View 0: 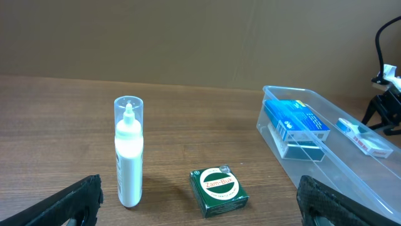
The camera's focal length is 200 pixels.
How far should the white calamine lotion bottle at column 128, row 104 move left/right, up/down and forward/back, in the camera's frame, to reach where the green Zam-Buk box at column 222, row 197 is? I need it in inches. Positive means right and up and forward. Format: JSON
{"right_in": 4.0, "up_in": -4.7, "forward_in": 2.5}
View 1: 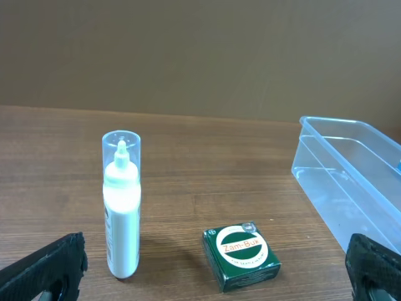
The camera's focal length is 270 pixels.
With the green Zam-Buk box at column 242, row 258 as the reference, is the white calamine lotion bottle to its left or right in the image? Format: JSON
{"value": "left"}
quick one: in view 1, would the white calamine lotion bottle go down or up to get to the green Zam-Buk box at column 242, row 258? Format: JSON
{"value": "down"}
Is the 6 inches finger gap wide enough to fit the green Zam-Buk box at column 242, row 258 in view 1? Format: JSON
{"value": true}
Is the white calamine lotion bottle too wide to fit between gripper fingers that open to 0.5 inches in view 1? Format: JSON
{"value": true}
